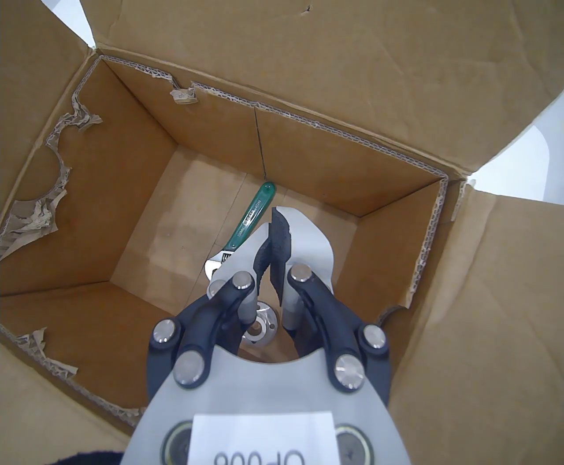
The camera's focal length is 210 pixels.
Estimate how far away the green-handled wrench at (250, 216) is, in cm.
27.8
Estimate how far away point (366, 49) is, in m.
0.10
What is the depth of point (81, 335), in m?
0.17
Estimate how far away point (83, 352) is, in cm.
16.1
